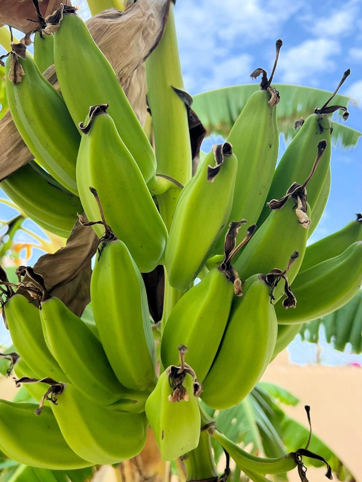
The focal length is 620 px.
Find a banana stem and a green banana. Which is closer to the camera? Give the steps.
Banana stem: pixel (168, 117), depth: about 56.3 cm
Green banana: pixel (255, 152), depth: about 48.6 cm
Depths: 48.6 < 56.3
Answer: green banana
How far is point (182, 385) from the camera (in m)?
0.38
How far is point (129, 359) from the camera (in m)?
0.45
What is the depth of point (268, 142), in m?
0.49
